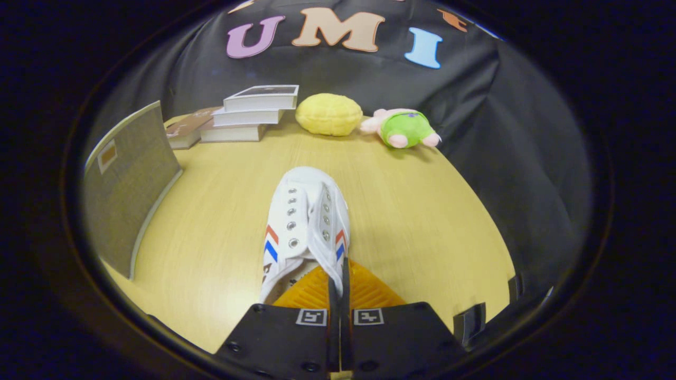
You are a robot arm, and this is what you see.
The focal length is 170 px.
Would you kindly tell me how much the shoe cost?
I'm sorry, but the photo doesn't show what the shoe cost, so I can't tell.

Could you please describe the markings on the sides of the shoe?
There are red and blue angled stripes on its sides.

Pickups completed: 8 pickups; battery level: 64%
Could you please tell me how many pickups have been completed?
8 pickups.

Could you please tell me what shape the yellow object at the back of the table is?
It is a rounded, plump oval that is wider than it is tall.

What distance separates the wooden table located at (422,221) from the white canvas shoe located at (296,211)?
198 mm

